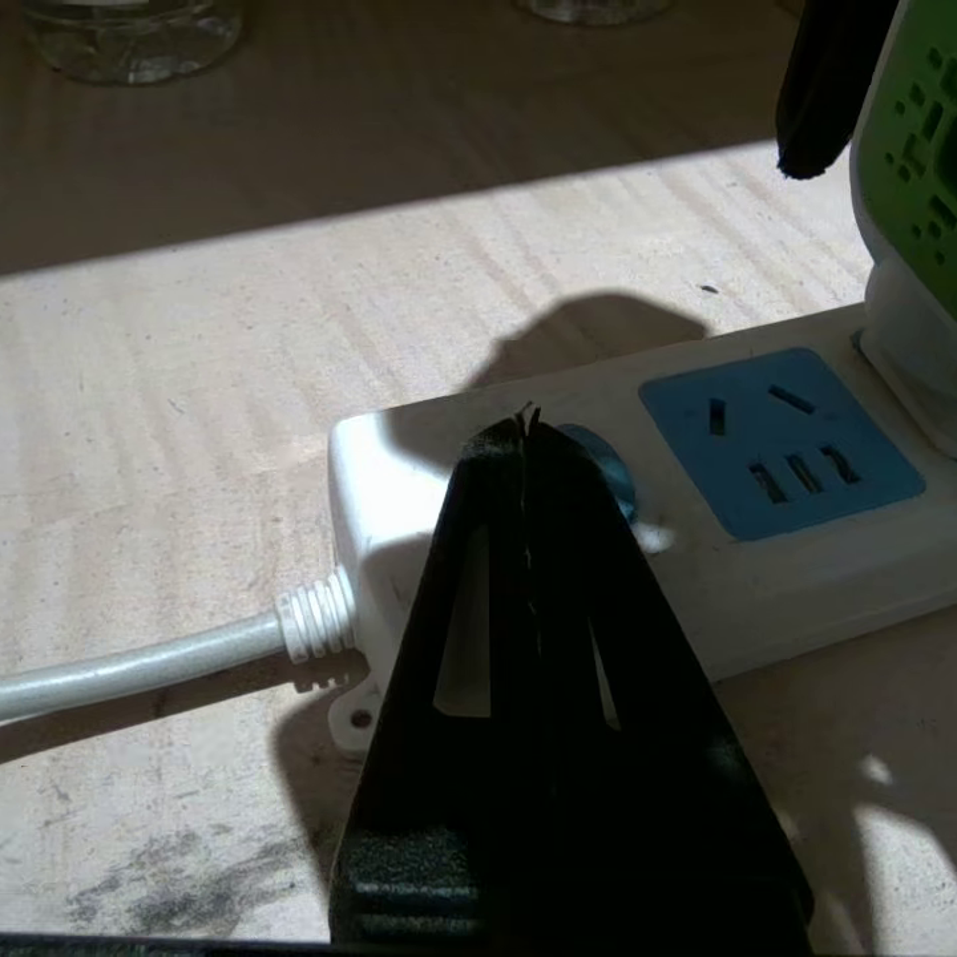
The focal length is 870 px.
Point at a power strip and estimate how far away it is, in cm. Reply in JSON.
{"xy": [822, 529], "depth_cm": 12.2}
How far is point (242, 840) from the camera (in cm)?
12.0
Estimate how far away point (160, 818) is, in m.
0.122
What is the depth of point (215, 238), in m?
0.197
